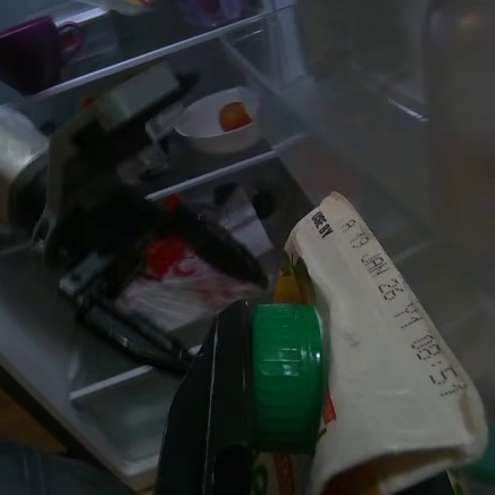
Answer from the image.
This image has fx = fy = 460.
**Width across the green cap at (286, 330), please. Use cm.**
1.1

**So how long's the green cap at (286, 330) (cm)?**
2.4

